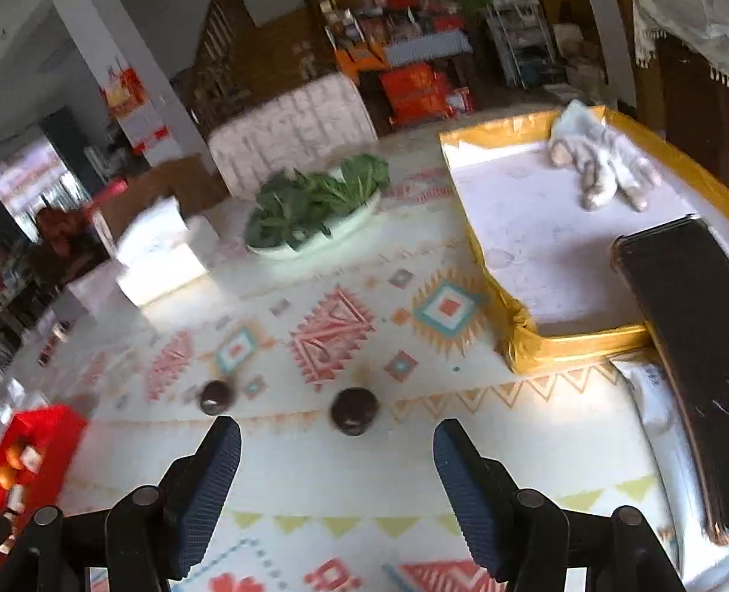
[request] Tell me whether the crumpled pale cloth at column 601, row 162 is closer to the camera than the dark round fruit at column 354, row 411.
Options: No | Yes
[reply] No
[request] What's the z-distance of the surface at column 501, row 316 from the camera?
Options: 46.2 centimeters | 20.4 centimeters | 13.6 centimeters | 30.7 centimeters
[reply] 20.4 centimeters
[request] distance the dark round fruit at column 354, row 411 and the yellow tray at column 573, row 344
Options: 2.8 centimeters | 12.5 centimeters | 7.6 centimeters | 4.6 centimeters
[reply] 12.5 centimeters
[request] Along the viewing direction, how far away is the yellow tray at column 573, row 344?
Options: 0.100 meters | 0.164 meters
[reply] 0.164 meters
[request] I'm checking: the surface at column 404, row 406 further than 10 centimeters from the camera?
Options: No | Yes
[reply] Yes
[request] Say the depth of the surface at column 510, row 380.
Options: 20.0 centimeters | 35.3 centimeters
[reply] 20.0 centimeters
